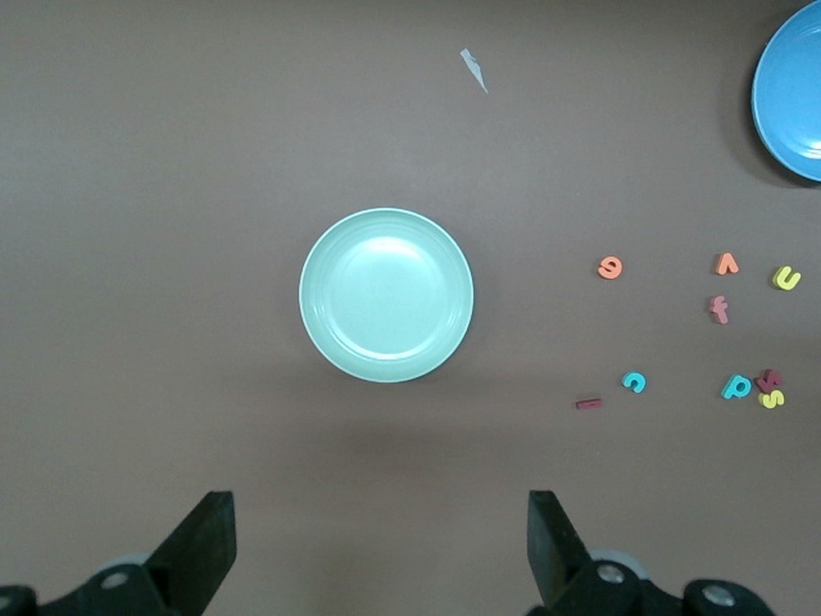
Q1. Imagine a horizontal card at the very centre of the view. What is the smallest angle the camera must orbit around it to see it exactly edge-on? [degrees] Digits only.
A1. 84

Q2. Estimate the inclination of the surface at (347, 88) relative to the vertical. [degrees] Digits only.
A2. 90

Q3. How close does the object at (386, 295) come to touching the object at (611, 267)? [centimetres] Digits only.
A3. 15

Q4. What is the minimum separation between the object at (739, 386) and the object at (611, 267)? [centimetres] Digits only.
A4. 19

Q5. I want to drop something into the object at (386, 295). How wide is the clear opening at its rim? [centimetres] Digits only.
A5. 18

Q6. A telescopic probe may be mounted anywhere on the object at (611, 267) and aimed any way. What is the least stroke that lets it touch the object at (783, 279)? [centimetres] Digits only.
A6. 18

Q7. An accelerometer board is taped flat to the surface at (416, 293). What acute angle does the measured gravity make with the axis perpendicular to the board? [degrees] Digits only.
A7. 1

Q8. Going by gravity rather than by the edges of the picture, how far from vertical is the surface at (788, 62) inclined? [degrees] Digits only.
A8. 84

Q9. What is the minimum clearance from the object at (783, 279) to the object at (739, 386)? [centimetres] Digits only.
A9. 11

